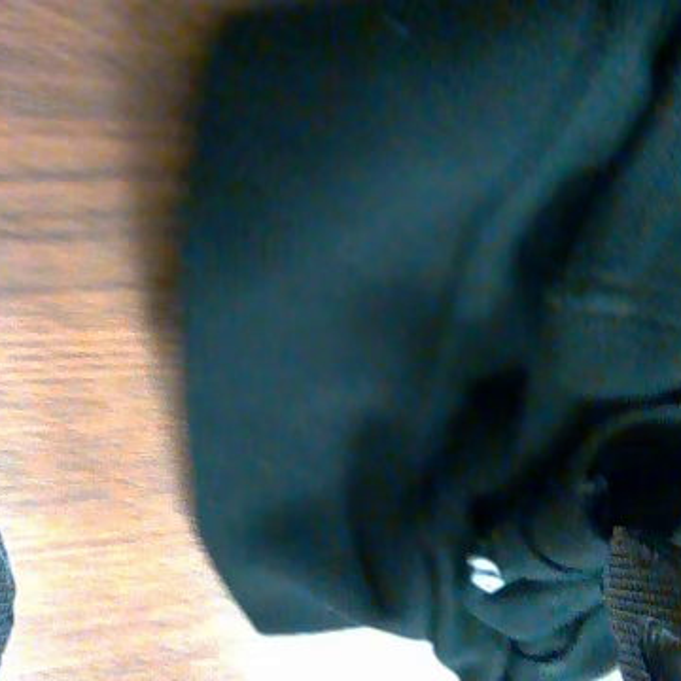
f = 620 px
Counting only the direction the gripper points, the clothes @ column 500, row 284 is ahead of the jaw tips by 4.8 cm.
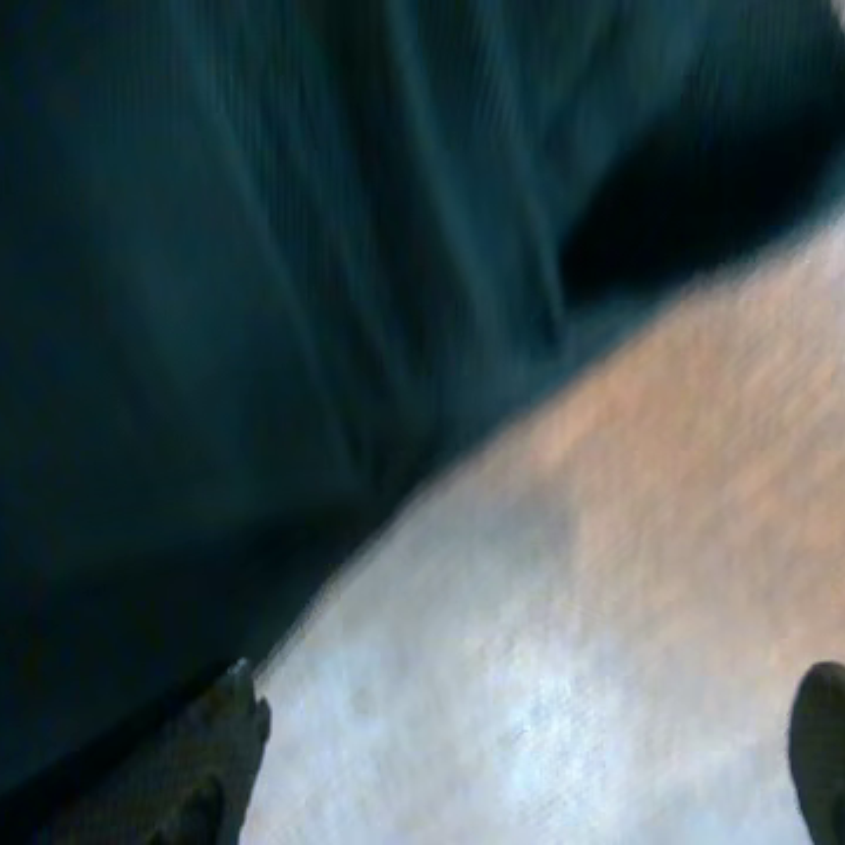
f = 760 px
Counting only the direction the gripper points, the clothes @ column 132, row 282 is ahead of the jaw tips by 3.1 cm.
